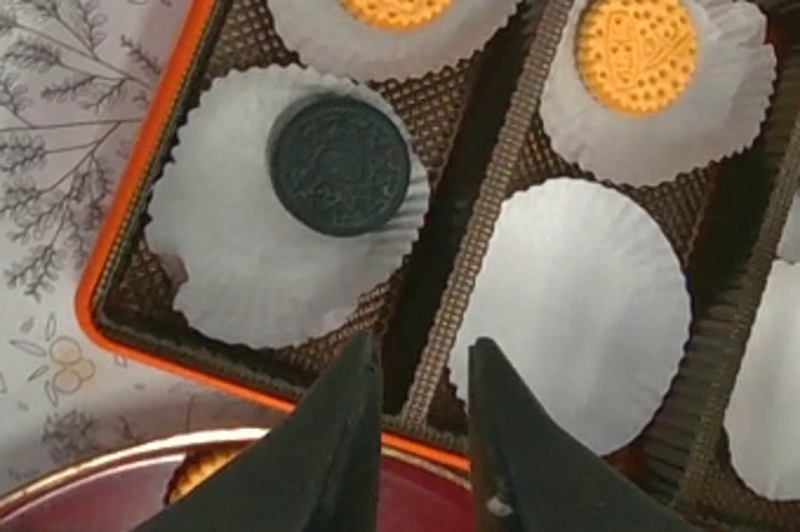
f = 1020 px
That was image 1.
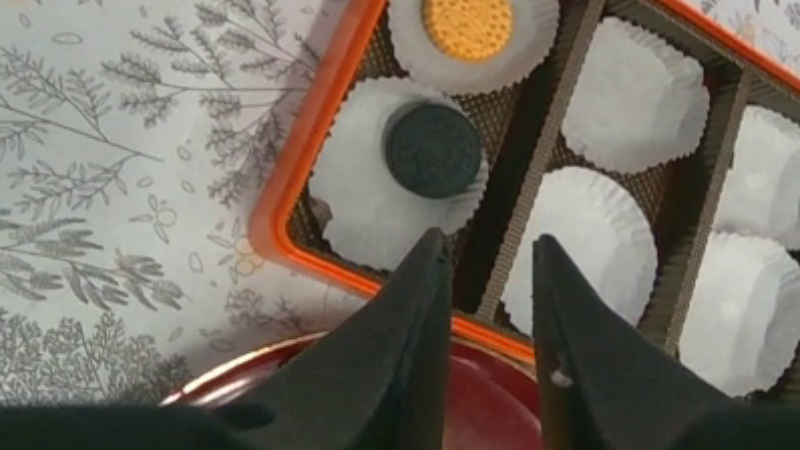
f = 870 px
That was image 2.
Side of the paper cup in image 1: left.
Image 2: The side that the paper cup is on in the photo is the right.
